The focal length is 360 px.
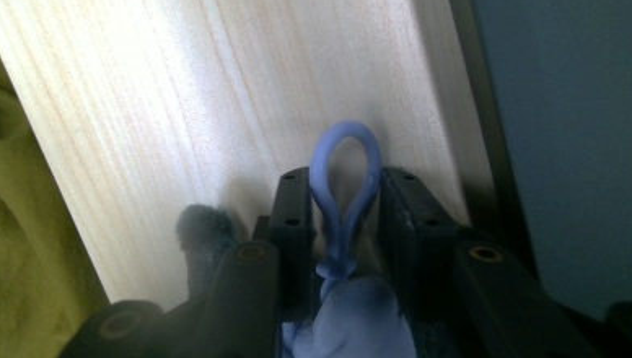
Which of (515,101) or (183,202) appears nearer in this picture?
(515,101)

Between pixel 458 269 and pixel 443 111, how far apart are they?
4.9 centimetres

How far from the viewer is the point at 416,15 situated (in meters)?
0.095

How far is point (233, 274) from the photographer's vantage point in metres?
0.065

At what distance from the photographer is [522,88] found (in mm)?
93

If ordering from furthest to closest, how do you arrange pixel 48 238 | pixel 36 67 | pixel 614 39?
pixel 48 238, pixel 36 67, pixel 614 39

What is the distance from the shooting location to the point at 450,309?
71 mm

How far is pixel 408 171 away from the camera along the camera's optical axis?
0.102 m

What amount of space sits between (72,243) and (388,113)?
0.186 metres

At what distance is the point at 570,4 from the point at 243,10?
8.6 cm

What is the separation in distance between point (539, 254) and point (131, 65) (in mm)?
141

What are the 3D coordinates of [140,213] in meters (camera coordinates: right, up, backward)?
(-0.065, -0.013, -0.132)

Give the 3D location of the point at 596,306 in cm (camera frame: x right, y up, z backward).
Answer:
(8.2, -3.7, -10.3)

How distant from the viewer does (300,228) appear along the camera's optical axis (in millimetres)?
72

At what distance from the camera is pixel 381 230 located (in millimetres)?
91

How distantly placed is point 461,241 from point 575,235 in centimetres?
5.1

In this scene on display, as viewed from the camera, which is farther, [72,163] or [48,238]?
[48,238]

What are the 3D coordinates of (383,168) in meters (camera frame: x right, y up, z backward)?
(0.018, 0.003, -0.093)

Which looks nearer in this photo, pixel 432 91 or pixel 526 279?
pixel 526 279

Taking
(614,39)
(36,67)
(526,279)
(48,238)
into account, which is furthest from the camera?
(48,238)

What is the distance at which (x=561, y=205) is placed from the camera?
9.8cm

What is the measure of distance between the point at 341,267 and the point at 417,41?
2.55 inches

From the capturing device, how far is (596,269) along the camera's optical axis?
0.100 metres
